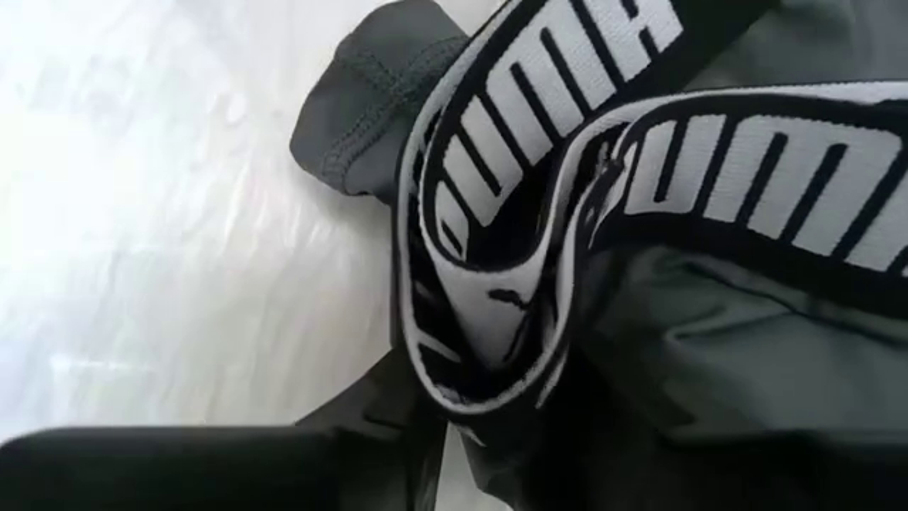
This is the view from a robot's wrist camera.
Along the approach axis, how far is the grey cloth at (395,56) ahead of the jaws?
37 millimetres
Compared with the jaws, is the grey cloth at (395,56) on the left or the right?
left
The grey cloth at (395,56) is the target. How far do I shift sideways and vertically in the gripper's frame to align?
left by 27 millimetres; up by 63 millimetres
